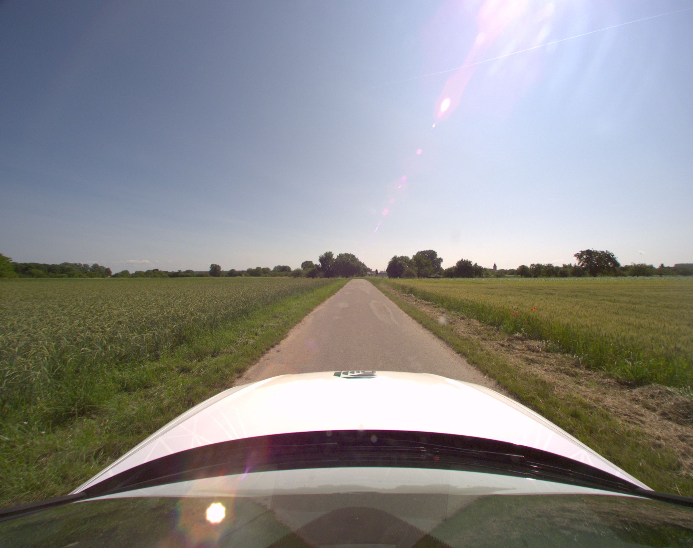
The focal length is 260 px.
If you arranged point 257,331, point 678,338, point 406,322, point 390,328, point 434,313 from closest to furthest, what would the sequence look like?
point 678,338, point 257,331, point 390,328, point 406,322, point 434,313

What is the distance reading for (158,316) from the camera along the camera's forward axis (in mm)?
5514

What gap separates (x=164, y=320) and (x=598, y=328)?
26.9 feet

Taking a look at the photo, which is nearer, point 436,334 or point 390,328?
point 436,334

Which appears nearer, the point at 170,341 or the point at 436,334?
the point at 170,341

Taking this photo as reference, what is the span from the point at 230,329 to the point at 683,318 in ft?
36.2

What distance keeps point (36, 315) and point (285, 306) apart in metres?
6.65

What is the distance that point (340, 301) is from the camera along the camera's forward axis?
14.7 metres

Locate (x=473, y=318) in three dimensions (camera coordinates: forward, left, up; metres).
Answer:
(8.13, -3.83, -1.41)

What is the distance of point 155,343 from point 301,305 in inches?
295

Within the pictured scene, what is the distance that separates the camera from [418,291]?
621 inches

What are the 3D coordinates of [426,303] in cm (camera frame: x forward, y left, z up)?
(1217, -351, -145)

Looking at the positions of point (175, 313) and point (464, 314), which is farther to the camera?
point (464, 314)

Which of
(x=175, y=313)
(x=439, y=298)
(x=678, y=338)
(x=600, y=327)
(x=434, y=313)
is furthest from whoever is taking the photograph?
(x=439, y=298)

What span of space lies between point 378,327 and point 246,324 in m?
3.86

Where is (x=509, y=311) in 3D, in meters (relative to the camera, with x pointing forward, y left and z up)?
(6.83, -4.16, -1.02)

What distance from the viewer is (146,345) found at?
437cm

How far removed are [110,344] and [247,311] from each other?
4252 mm

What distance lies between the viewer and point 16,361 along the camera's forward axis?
10.7 feet

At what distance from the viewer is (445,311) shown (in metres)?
9.69

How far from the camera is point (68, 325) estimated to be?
456cm

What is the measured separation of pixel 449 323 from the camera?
757 centimetres

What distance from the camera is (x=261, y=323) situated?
7.70m
